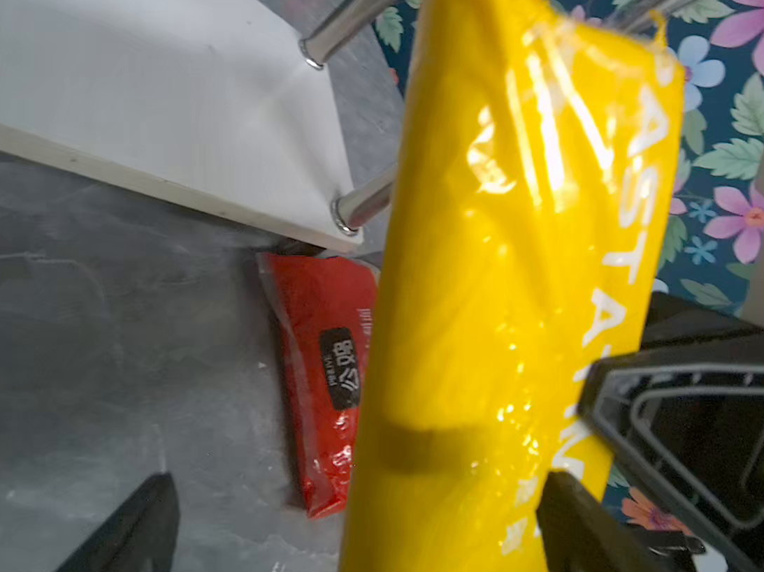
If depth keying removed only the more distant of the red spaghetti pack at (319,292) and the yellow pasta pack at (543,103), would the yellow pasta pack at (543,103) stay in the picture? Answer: Yes
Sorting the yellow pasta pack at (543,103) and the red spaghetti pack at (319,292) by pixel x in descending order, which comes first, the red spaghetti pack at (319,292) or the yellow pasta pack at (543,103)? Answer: The yellow pasta pack
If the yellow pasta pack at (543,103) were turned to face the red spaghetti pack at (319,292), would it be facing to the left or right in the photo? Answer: Left
